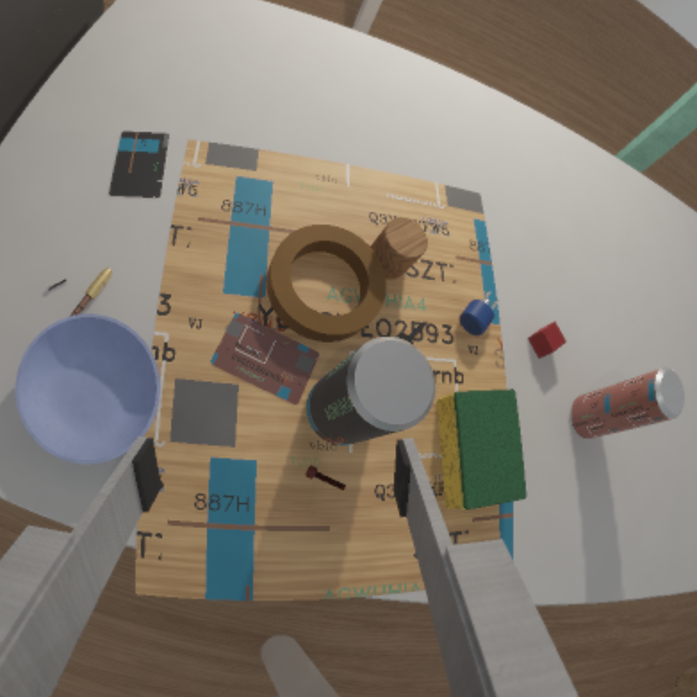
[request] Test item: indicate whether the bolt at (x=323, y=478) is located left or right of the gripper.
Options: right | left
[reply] right
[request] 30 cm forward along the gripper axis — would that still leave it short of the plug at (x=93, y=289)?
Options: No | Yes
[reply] No
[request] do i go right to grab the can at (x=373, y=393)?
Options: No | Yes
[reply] Yes
